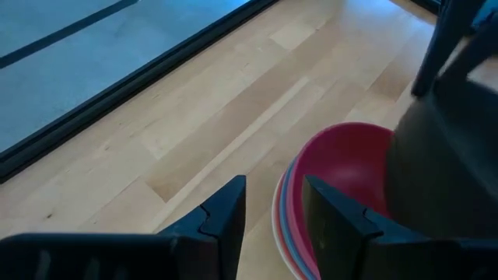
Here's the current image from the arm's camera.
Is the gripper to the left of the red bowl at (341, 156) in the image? yes
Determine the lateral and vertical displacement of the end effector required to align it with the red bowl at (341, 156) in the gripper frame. Move 2.8 inches to the right and 1.4 inches down.
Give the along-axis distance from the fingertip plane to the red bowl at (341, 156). 4.6 inches along the approach axis.
